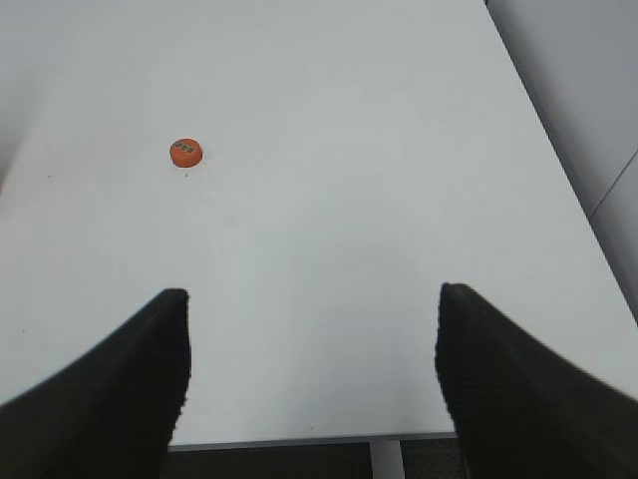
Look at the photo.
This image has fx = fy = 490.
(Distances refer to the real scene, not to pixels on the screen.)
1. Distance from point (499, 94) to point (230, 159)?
~30.1 cm
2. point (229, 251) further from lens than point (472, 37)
no
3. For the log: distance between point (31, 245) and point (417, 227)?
~33.3 cm
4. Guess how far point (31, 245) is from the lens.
~42.1 cm
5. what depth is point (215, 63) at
~57.4 cm
